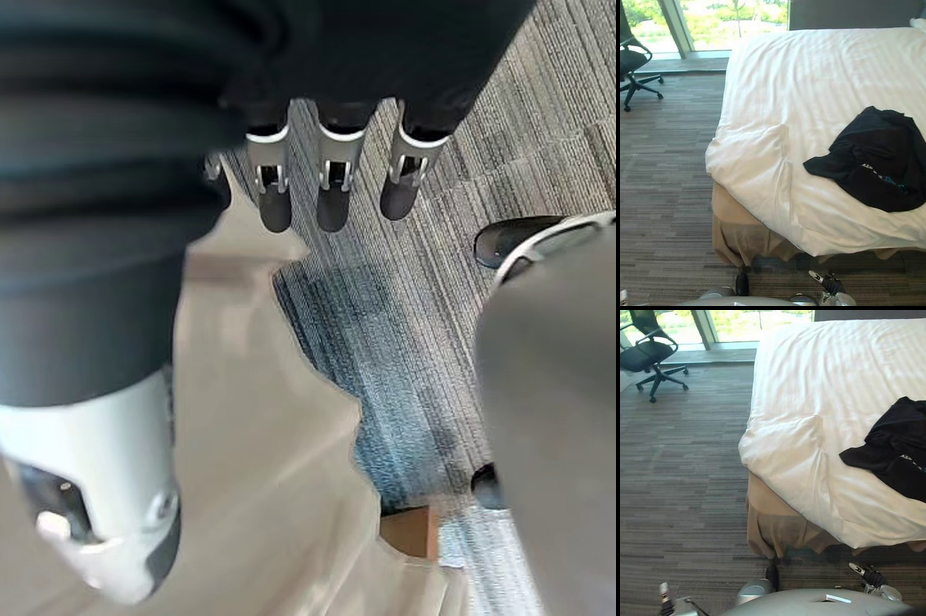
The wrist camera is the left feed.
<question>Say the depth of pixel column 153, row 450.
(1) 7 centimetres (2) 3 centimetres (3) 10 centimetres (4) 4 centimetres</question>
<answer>(1) 7 centimetres</answer>
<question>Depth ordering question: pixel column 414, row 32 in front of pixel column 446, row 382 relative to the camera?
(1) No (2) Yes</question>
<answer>(2) Yes</answer>
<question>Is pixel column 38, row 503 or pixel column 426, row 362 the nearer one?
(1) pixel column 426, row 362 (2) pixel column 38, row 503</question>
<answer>(2) pixel column 38, row 503</answer>
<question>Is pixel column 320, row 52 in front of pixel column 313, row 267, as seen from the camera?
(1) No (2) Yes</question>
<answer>(2) Yes</answer>
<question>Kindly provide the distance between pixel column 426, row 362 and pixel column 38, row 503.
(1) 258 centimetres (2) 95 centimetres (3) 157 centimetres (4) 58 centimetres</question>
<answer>(4) 58 centimetres</answer>
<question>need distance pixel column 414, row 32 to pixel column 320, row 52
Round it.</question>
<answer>2 centimetres</answer>
